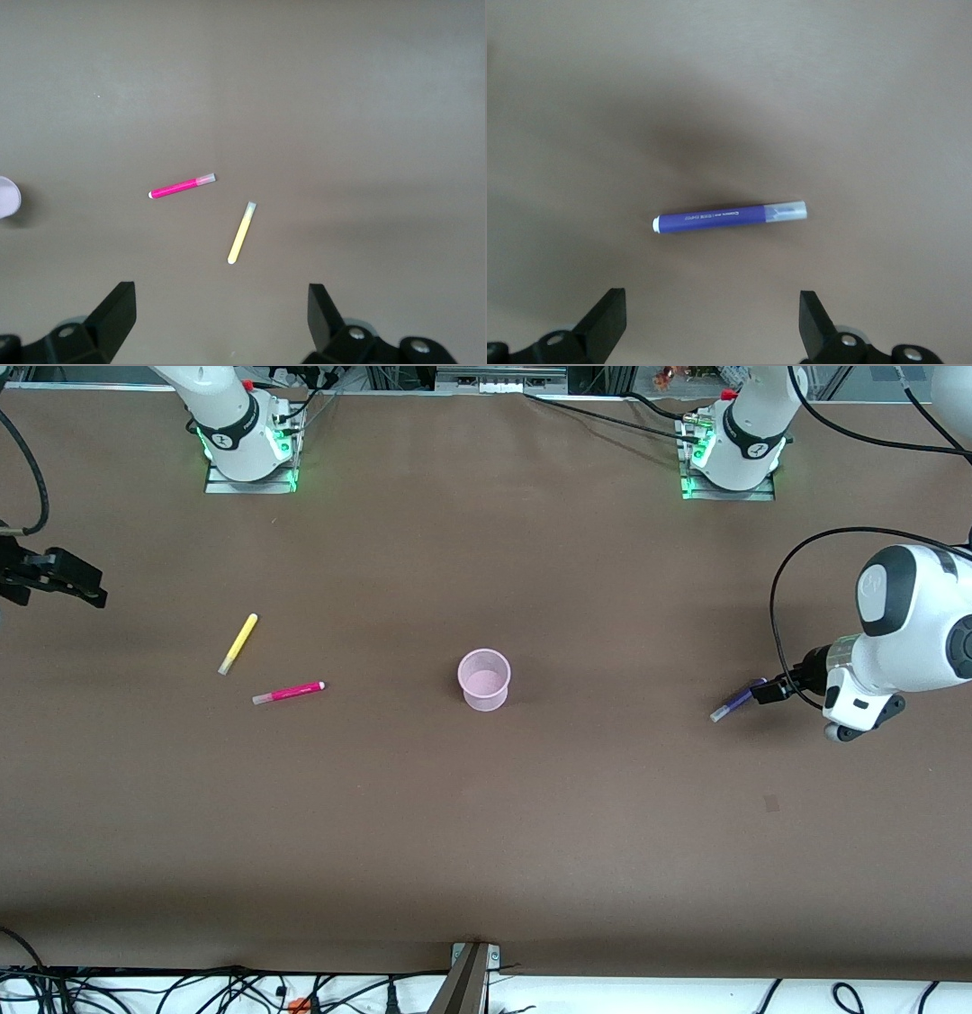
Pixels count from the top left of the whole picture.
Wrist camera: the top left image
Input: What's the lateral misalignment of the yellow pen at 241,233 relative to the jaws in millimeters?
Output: 10 mm right
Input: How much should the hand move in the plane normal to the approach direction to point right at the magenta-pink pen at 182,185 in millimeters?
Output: 106 mm left / 8 mm up
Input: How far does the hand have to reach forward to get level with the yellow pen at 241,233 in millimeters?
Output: 412 mm
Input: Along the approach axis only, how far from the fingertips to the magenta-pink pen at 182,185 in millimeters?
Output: 411 mm
